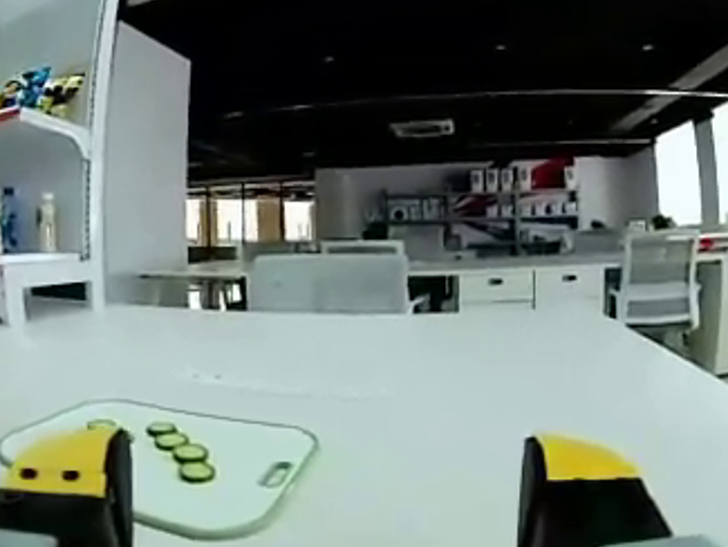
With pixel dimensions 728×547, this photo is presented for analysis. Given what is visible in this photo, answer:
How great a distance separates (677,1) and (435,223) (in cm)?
365.1

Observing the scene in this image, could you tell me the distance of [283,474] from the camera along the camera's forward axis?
0.37m

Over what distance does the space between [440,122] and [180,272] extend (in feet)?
11.75

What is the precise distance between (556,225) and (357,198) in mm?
2463

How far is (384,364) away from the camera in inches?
28.82

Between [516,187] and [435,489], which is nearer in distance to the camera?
[435,489]

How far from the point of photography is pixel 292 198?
5.52 metres

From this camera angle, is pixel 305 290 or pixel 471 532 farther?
pixel 305 290

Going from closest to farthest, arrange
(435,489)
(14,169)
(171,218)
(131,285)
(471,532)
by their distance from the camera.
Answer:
(471,532) → (435,489) → (14,169) → (131,285) → (171,218)

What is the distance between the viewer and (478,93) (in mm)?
4845

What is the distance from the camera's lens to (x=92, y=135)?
119.5 cm

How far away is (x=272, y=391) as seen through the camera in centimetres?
60.6

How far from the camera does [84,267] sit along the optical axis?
1184mm

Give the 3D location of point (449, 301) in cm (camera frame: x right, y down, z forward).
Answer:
(48.3, 16.4, 265.4)

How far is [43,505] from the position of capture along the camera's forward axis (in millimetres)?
63

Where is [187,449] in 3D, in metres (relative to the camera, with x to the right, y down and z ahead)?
(-0.157, 0.165, 0.390)

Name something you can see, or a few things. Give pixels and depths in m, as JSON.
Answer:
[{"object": "cucumber slices", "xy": [180, 453], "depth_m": 0.381}, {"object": "tabletop", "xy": [484, 411], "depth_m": 0.512}]

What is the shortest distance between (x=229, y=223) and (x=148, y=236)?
2439 millimetres
